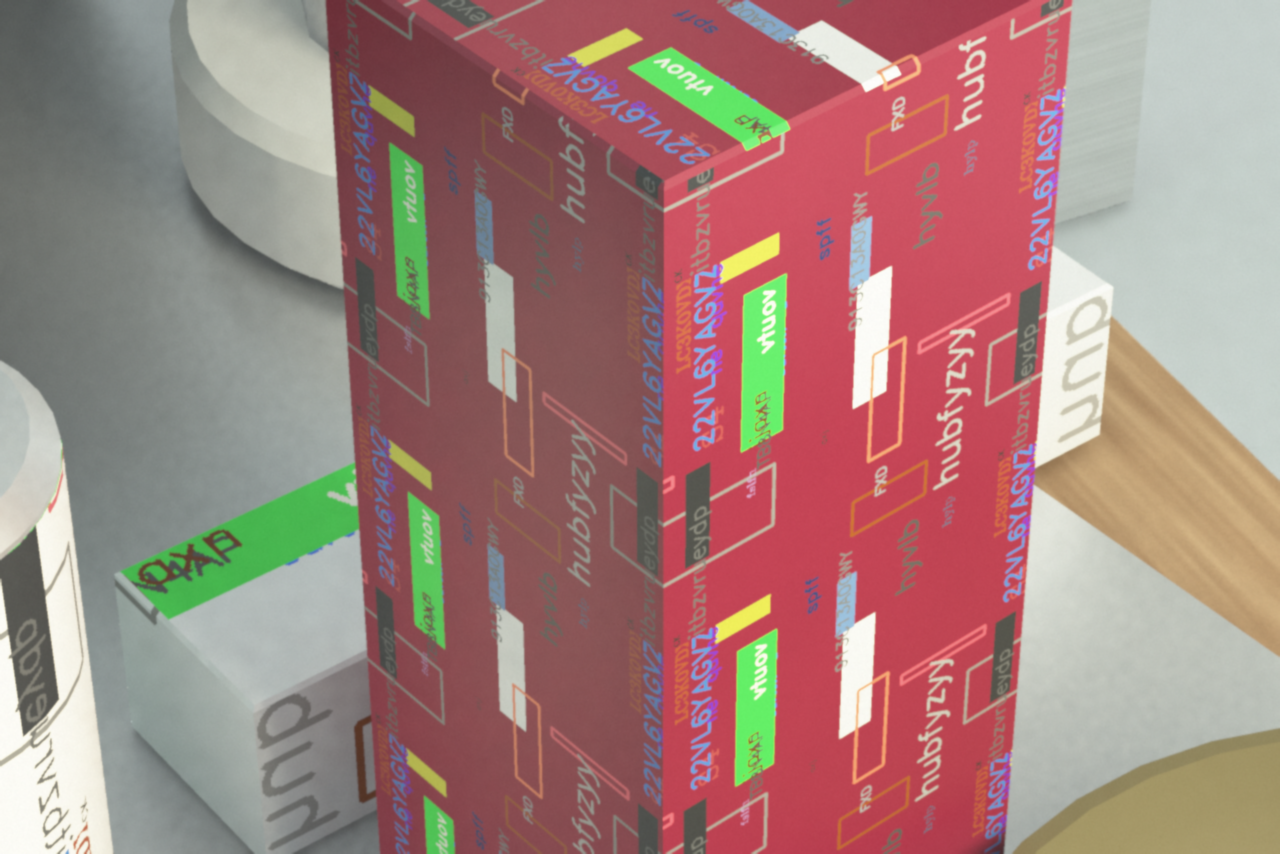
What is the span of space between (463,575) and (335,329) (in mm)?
222

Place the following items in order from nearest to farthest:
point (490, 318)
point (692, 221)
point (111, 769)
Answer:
point (692, 221), point (490, 318), point (111, 769)

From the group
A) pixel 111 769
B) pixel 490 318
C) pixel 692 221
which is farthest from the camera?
pixel 111 769

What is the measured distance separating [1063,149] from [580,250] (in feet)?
6.03

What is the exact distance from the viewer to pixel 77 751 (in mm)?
570

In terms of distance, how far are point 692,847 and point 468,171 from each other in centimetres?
10.6

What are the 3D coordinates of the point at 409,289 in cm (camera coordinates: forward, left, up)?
(52.8, 3.2, 1.9)

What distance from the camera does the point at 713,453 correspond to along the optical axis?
501mm

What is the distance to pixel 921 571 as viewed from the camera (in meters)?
0.55

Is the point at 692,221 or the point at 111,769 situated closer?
the point at 692,221

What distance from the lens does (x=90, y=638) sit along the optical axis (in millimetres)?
695

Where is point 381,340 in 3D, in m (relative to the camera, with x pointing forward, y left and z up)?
(0.541, 0.037, 0.012)

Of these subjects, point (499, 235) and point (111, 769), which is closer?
point (499, 235)

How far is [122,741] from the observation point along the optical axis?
2.210 ft

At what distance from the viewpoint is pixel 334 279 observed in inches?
30.36

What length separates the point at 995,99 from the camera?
0.50 meters

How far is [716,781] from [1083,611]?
0.18 meters

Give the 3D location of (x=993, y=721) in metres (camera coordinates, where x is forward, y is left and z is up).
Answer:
(0.582, -0.054, -0.045)

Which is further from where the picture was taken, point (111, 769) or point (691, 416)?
point (111, 769)

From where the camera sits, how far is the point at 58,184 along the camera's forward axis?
2.646 feet

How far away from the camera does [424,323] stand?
1.736 feet

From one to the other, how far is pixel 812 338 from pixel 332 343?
0.898 feet
